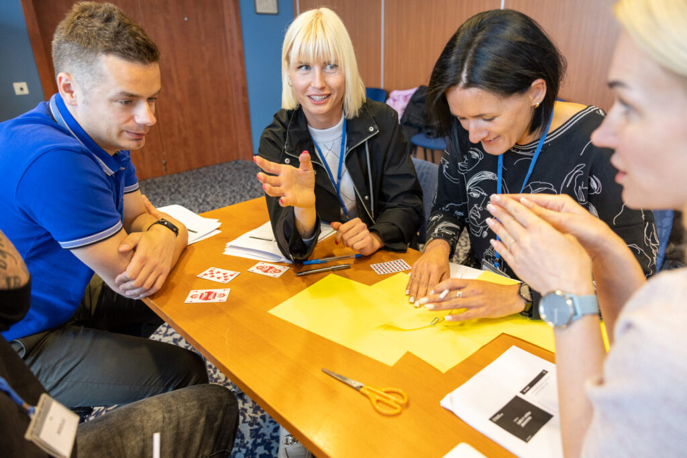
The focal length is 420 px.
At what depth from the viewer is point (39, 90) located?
3.95m

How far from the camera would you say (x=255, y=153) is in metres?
5.45

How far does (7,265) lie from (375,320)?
77cm

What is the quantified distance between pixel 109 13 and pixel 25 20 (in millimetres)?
3454

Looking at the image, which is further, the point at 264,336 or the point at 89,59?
the point at 89,59

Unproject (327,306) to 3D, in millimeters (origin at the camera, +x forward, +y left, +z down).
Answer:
(1154, 46, 216)

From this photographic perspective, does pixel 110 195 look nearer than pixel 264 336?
No

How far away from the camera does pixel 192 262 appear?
144 cm

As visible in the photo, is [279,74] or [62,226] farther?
[279,74]

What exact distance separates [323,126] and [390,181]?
14.8 inches

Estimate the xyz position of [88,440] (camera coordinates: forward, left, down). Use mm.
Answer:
(952, 583, 484)

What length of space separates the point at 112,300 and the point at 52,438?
3.73 ft

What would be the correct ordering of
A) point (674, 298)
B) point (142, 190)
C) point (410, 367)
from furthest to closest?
point (142, 190) → point (410, 367) → point (674, 298)

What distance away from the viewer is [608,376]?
0.55m

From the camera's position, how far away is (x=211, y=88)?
209 inches

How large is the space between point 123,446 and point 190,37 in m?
5.00

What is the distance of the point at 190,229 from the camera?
5.51 ft

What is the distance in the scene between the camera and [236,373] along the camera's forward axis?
0.93 m

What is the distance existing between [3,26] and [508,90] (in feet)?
14.6

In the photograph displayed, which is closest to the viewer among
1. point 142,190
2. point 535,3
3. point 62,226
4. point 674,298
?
point 674,298

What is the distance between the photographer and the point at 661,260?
1.63 metres

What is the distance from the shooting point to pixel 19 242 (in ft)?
4.00

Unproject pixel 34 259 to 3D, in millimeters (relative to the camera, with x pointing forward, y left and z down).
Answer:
(1245, 923, 90)
